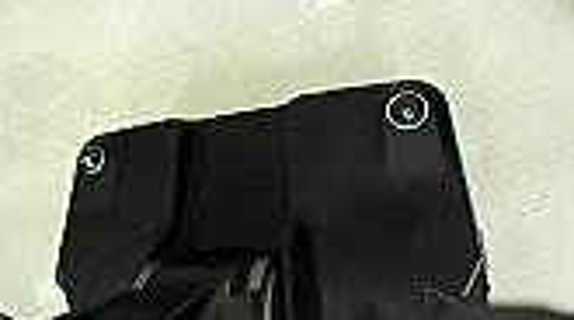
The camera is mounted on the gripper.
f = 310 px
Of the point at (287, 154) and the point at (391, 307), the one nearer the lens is the point at (391, 307).
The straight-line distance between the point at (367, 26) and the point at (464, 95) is 28.2 cm.
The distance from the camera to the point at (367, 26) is 77.5 cm.
